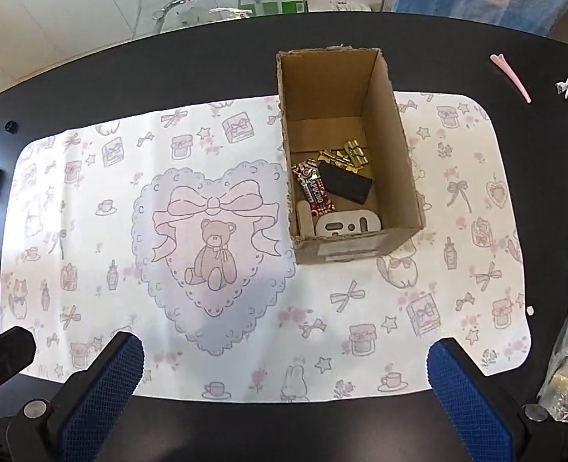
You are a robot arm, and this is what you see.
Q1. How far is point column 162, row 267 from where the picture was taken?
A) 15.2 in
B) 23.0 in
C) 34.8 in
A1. A

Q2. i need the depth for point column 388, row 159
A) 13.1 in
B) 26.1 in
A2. A

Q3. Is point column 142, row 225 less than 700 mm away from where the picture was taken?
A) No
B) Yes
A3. B

